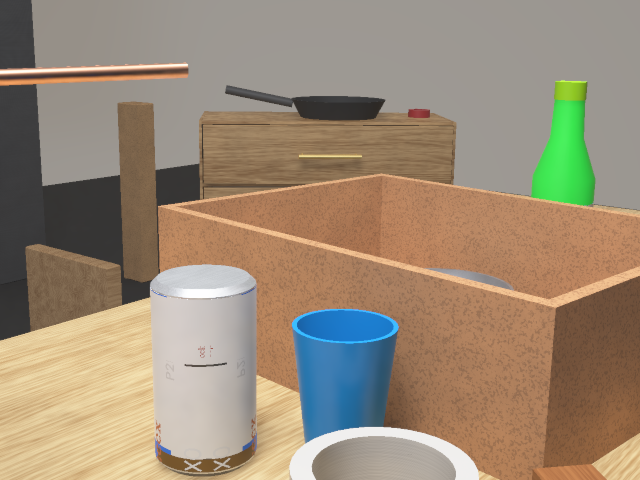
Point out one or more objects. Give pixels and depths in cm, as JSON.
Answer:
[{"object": "cup", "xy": [343, 368], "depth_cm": 52.5}]

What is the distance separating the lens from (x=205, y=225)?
2.392ft

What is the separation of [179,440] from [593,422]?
0.26 metres

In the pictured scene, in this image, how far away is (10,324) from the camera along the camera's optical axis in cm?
292.2

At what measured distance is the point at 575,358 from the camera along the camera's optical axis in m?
0.53

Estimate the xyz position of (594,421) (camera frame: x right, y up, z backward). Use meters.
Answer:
(0.177, -0.117, -0.560)

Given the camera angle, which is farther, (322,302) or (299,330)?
(322,302)

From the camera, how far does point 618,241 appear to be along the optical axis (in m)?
0.78

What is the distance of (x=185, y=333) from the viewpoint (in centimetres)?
51.9

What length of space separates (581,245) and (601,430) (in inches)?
10.55

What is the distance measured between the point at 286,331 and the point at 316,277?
0.06 m

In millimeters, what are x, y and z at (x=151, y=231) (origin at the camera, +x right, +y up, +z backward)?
(-664, 33, -3423)

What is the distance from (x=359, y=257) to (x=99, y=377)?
0.25 metres

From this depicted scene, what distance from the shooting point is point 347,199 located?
932mm

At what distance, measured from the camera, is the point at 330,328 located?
1.909 feet

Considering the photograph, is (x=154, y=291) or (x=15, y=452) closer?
(x=154, y=291)

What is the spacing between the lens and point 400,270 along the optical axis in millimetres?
580

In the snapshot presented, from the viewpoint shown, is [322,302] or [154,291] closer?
[154,291]
